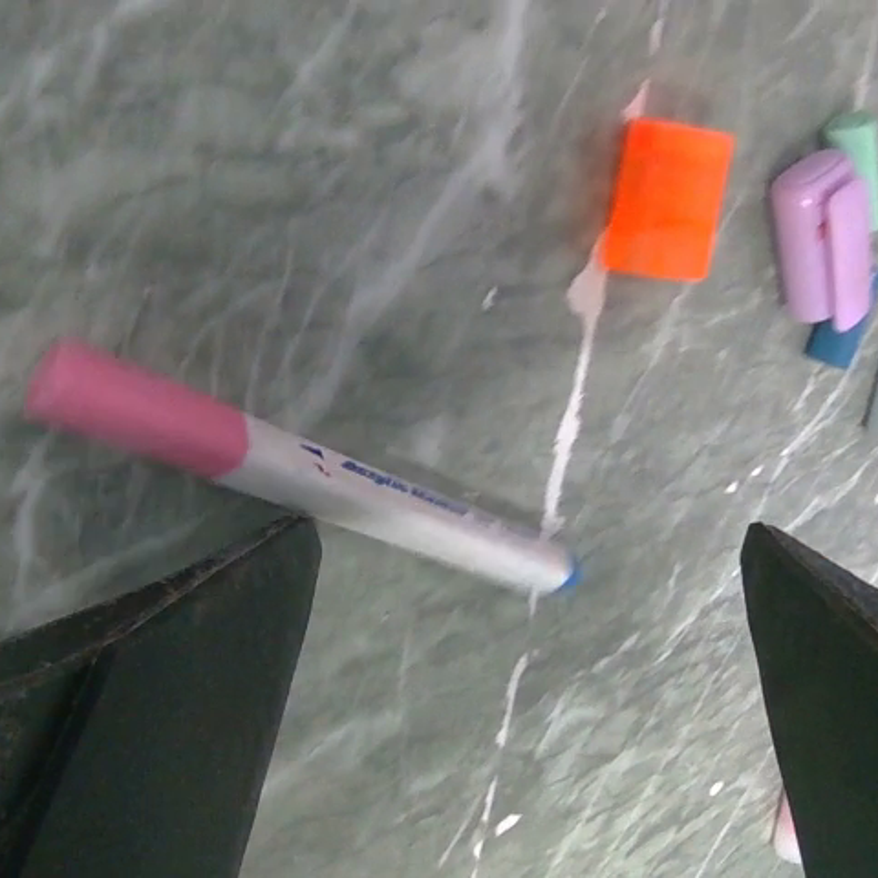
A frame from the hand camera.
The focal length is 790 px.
1. Is the large pink-lilac cap at <96, 397> leftward or rightward of the gripper?
Left!
